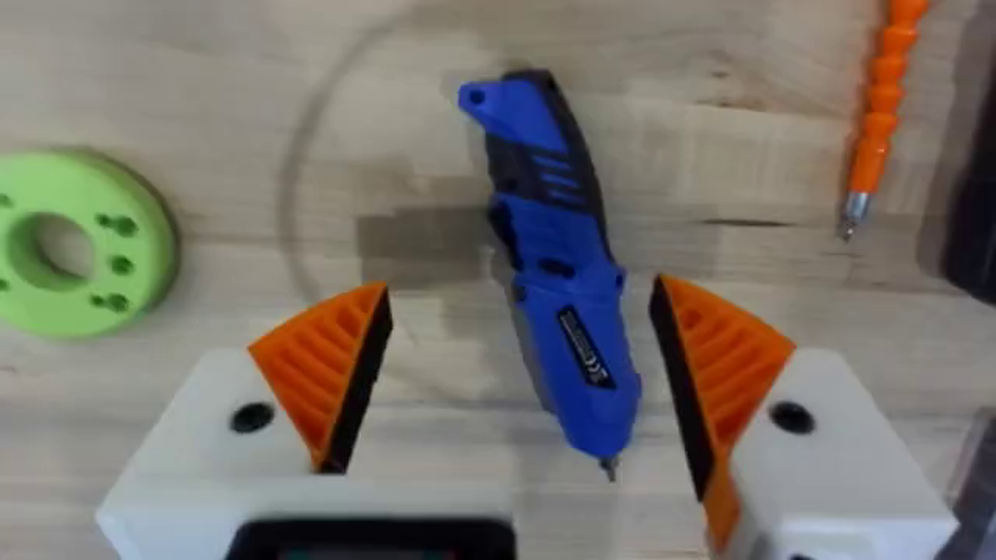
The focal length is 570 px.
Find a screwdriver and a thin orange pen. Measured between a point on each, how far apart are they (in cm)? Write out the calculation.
Screwdriver: pixel (554, 311), depth ≈ 27.0 cm
Thin orange pen: pixel (880, 94), depth ≈ 28.6 cm
Gap in the image plane ≈ 19.7 cm
Depth gap = 28.6 - 27.0 = 1.6 cm
Distance = sqrt(gap in the image plane^2 + depth gap^2) = sqrt(19.7^2 + 1.6^2) = 19.8 cm
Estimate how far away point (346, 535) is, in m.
0.107
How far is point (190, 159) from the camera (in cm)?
27.0
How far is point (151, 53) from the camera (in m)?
0.256
